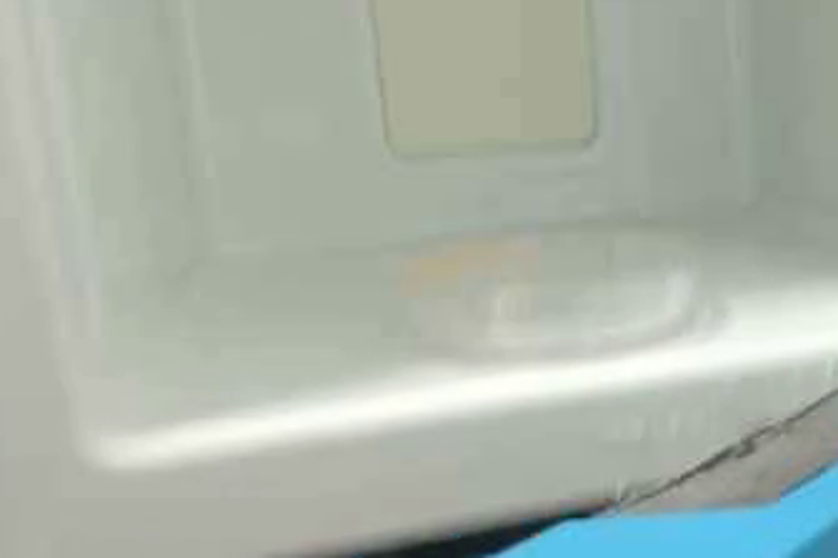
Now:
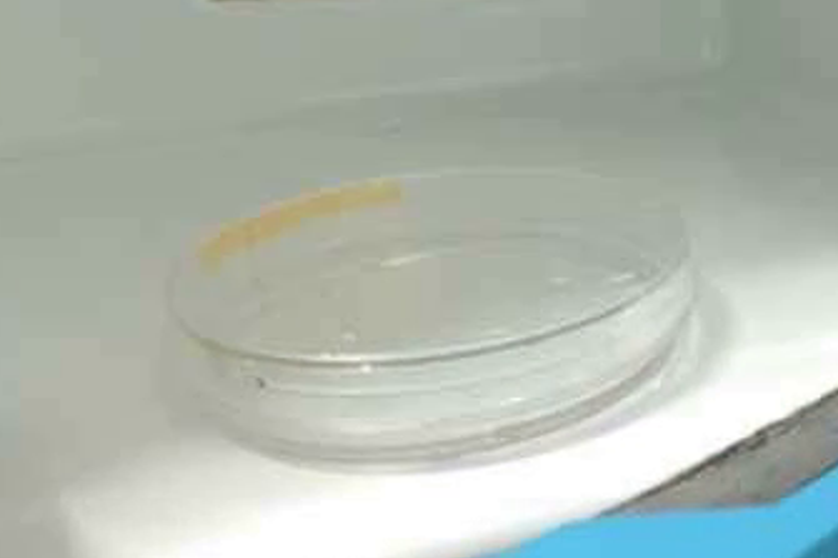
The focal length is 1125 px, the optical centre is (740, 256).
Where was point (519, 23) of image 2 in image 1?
[606, 171]
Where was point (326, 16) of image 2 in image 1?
[474, 166]
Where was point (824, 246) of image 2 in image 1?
[819, 281]
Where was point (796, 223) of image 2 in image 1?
[802, 273]
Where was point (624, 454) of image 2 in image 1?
[696, 358]
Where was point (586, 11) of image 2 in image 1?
[654, 162]
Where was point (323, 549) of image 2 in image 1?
[535, 391]
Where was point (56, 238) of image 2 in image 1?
[316, 292]
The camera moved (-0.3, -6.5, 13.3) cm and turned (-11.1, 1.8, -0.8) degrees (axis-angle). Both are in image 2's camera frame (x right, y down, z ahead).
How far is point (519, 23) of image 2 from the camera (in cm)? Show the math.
Same point in image 1: (606, 171)
Lens distortion: small
Corrected for the turn = (606, 171) rotated by (11.1, -1.8, 0.8) degrees = (567, -57)
Parallax in y = -57 - 23 = -80 px
Pixels from centre = -57 - 256 = -313 px
Depth = (focal length * move down - pixels from centre * move ahead) / parallax = (1125 * (-6.5) - (-313) * 13.3) / (-80) = (-7312.5 - (-4162.9)) / (-80) = -3149.6 / (-80) = 39.4 cm
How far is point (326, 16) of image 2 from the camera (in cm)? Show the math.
Same point in image 1: (474, 166)
Lens distortion: small
Corrected for the turn = (474, 166) rotated by (11.1, -1.8, 0.8) degrees = (429, -66)
Parallax in x = 429 - 326 = 103 px
Pixels from centre = 429 - 740 = -311 px
Depth = (focal length * move right - pixels from centre * move ahead) / parallax = (1125 * (-0.3) - (-311) * 13.3) / 103 = (-337.5 - (-4136.3)) / 103 = 3798.8 / 103 = 36.9 cm
